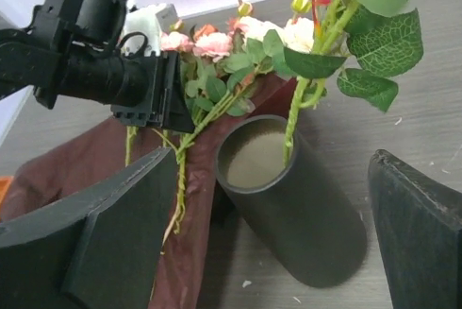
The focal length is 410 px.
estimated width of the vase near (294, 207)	80 millimetres
